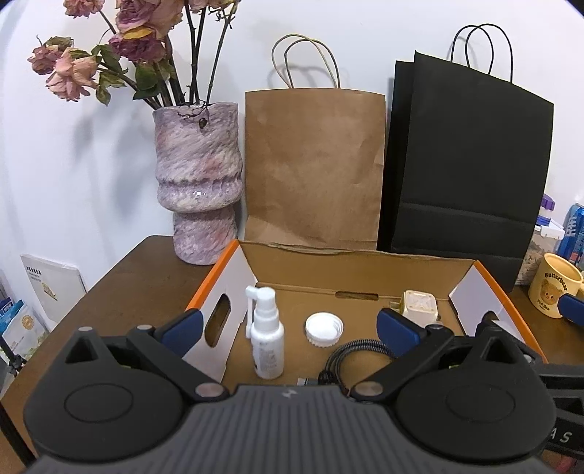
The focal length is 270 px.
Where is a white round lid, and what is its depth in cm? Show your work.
Position in the image: (324, 330)
Opposite edges: (304, 330), (343, 330)
Apparent size = 343 - 304 = 39 px
Real size ≈ 4.3 cm
Depth = focal length × real size / apparent size = 270 × 4.3 / 39 = 29.8 cm
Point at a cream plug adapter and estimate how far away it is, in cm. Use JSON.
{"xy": [420, 307], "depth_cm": 28.6}
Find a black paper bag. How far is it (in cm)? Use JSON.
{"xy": [471, 164], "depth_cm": 29.5}
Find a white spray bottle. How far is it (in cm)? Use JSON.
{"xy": [265, 335], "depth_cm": 21.2}
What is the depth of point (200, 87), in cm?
39.2
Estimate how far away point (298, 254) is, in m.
0.345
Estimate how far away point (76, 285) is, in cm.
65.8
